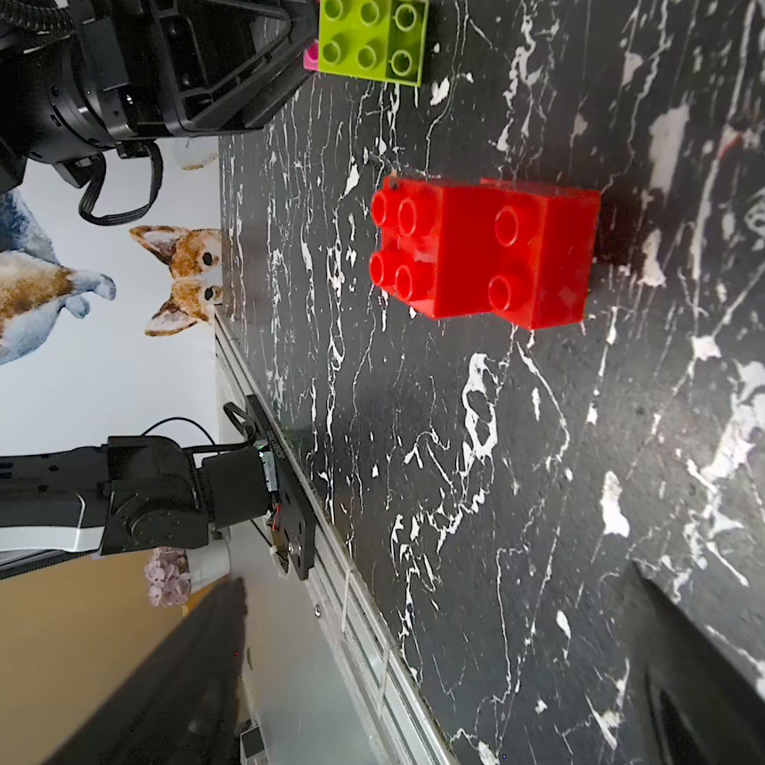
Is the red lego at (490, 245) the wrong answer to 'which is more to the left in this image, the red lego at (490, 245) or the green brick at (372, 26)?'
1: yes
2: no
1

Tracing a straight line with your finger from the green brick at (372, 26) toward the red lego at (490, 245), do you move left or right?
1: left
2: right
2

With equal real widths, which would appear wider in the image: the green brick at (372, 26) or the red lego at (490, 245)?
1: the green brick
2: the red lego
2

